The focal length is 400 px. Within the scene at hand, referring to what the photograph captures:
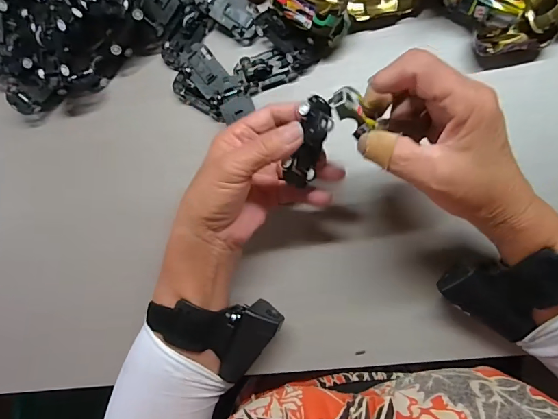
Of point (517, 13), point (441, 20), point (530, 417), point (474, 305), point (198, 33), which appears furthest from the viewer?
point (198, 33)

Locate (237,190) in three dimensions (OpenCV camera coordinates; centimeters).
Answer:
(-2.9, -1.2, 28.2)

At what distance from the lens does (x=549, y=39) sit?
13.13 inches

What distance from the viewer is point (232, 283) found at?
0.334m

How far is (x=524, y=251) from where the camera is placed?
0.250 metres

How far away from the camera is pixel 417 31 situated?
371 millimetres

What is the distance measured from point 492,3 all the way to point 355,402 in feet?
1.079

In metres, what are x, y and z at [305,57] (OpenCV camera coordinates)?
(0.025, -0.136, 0.376)

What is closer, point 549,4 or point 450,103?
point 450,103

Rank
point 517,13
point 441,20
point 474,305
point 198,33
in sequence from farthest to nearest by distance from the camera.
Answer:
point 198,33 → point 441,20 → point 517,13 → point 474,305

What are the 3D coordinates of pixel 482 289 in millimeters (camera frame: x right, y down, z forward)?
(151, 59, 282)

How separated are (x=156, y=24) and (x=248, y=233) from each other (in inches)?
8.83

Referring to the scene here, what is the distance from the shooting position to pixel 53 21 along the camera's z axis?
376 mm

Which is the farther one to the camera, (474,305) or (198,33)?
(198,33)

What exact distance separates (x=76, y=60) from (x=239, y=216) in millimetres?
244

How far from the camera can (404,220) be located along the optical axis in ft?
1.133

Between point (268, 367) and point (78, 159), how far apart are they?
1.087 ft

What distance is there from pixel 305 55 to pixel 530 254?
0.253 meters

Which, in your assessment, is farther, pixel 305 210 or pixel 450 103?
pixel 305 210

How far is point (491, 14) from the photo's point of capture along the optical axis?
33.4cm

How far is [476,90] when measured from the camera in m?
0.223

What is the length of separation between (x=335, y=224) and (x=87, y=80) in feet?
0.901

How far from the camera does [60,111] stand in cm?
42.4
